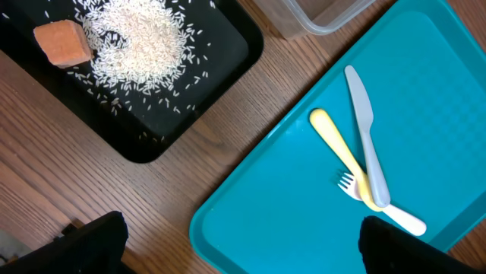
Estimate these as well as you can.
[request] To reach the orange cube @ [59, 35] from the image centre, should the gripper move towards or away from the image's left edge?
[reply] Towards.
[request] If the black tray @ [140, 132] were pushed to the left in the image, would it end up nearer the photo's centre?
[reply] No.
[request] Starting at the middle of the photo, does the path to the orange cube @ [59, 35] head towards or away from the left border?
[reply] Towards.
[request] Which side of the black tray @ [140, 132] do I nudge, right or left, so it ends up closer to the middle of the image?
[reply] Left.
